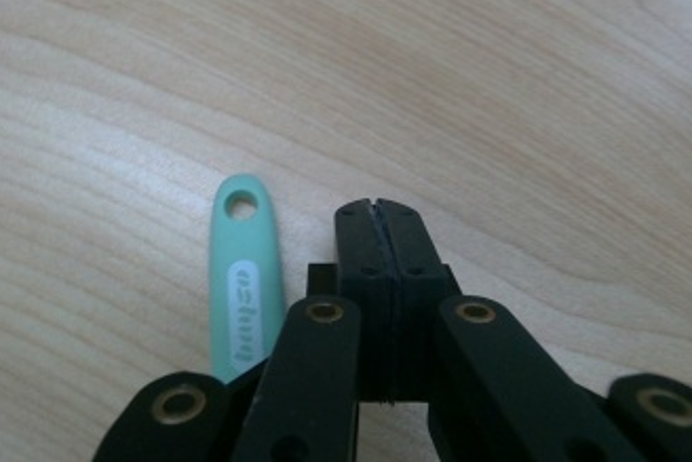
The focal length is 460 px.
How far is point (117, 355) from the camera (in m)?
0.106
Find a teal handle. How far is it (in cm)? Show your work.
Pixel: (247, 304)
Edges: (209, 278), (279, 278)
Size in the image = 279 - 209 = 70 px
Real size ≈ 1.6 cm
Depth = focal length × real size / size in the image = 460 × 1.6 / 70 = 10.5 cm
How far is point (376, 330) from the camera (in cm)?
7.7
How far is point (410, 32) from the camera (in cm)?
13.6
